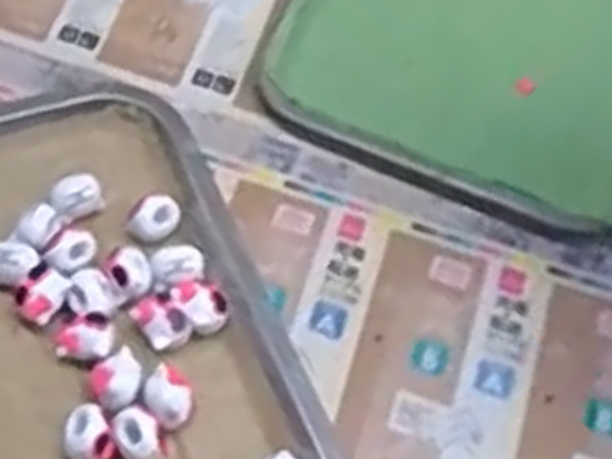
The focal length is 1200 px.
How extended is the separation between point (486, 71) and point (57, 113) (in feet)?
0.985

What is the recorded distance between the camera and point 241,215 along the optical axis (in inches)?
29.08

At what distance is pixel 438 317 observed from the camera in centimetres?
72.8

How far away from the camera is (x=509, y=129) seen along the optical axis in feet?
2.564

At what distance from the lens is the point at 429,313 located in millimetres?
729

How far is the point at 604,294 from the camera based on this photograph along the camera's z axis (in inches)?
29.53

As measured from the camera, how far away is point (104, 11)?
79.0 centimetres

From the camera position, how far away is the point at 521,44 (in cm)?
81.2

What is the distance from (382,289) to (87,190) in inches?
8.28

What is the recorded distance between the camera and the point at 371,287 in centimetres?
73.1

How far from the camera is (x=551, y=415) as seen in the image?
27.86 inches

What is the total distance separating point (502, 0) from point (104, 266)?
0.370 m

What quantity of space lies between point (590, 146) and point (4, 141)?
35.9 centimetres

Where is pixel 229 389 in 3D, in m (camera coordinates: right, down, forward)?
(-0.036, 0.073, 0.565)

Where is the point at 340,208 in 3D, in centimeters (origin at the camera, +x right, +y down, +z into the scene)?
(1.9, -1.3, 74.9)

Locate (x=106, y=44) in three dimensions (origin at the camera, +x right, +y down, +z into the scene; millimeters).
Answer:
(-129, -120, 775)
